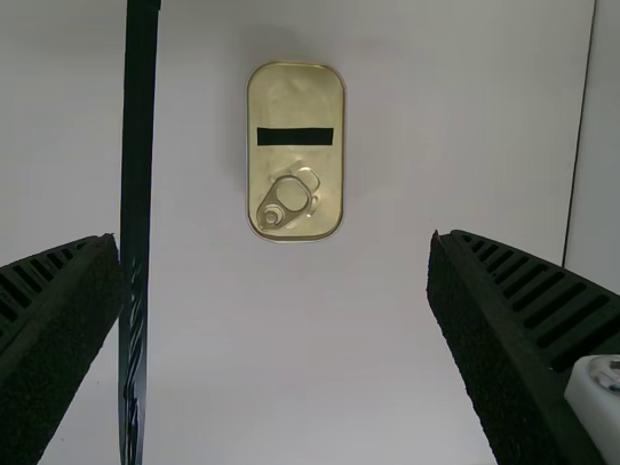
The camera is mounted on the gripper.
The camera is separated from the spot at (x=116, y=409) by 30.0 centimeters.
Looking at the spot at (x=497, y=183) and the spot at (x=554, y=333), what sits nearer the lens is the spot at (x=554, y=333).
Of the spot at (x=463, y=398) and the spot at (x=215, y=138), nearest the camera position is the spot at (x=215, y=138).
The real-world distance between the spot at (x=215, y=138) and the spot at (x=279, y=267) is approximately 9.5 centimeters.
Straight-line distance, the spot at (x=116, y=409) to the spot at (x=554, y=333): 29.8 centimeters.
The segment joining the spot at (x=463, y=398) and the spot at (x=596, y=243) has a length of 14.7 centimeters.
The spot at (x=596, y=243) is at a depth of 31.6 centimeters.
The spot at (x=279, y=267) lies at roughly 30.5 centimeters from the camera.
